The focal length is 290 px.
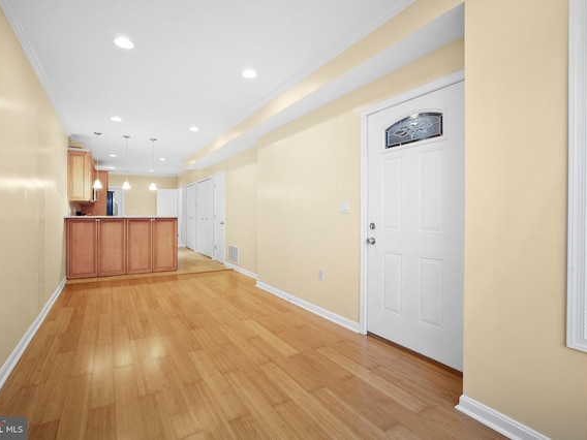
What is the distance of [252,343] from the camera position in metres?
2.65

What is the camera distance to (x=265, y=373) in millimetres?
2151

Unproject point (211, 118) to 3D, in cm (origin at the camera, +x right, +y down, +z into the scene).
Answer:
(-134, -165, 468)

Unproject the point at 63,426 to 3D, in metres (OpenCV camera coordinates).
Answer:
(-1.26, 1.13, 1.55)

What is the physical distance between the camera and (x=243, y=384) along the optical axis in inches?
78.6

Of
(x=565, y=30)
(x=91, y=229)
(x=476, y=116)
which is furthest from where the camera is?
(x=91, y=229)

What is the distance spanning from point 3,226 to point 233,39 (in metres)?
2.31

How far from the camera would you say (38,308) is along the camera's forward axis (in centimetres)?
299

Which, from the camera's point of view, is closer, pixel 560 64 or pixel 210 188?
pixel 560 64

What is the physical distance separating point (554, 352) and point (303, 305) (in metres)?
2.61

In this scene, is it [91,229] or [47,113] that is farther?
[91,229]

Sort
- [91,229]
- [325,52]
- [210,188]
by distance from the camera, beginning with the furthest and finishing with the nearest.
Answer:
[210,188], [91,229], [325,52]

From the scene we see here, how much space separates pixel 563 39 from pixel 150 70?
11.2ft

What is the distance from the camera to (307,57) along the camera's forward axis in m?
2.88

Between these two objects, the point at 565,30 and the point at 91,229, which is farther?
the point at 91,229

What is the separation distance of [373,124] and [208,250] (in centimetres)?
608

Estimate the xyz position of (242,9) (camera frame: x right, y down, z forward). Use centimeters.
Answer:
(-39, -159, 219)

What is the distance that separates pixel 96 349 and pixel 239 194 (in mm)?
3889

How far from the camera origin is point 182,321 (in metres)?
3.17

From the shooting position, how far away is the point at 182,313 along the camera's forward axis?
3.44 metres

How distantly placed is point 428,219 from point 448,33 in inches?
53.3

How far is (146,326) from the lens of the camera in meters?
3.02

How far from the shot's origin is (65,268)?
5.02 metres
